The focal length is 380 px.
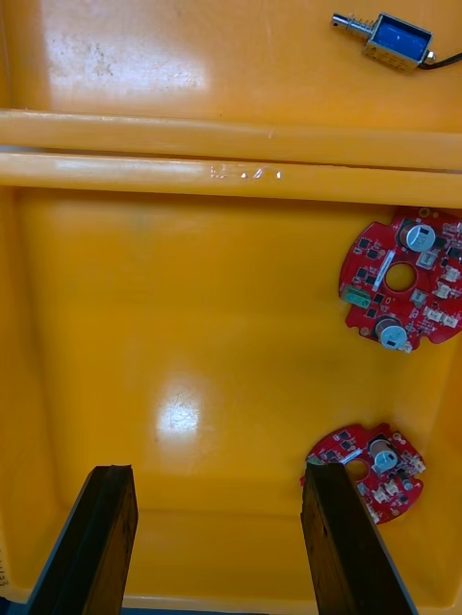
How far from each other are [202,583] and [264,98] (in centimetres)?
33.7

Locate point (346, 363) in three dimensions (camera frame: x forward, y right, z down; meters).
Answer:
(0.271, 0.089, 0.047)

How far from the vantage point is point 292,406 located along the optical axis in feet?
0.933

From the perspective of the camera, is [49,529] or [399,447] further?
[49,529]

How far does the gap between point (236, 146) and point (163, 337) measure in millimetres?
146

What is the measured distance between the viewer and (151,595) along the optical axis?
272 millimetres

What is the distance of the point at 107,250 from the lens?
0.246 m

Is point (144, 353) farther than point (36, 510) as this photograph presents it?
No

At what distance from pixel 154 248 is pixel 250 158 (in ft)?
0.331

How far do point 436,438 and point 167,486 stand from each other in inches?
8.48

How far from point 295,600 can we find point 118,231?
29.0 centimetres

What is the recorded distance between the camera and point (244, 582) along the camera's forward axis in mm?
280

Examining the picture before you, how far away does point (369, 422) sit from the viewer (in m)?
0.288

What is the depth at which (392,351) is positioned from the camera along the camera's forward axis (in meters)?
0.267

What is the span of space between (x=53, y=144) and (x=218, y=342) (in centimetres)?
15.9

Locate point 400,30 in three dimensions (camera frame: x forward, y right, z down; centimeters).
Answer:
(19.3, 9.2, -13.9)

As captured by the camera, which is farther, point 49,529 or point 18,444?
point 49,529

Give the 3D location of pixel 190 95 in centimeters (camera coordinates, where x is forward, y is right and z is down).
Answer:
(21.5, -1.8, -11.6)

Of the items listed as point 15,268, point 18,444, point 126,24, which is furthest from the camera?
point 18,444

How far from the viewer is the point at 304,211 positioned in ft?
0.776

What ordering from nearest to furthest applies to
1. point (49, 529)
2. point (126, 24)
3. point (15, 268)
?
1. point (126, 24)
2. point (15, 268)
3. point (49, 529)

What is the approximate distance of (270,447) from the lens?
0.975 ft

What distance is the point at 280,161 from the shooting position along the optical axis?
6.64 inches
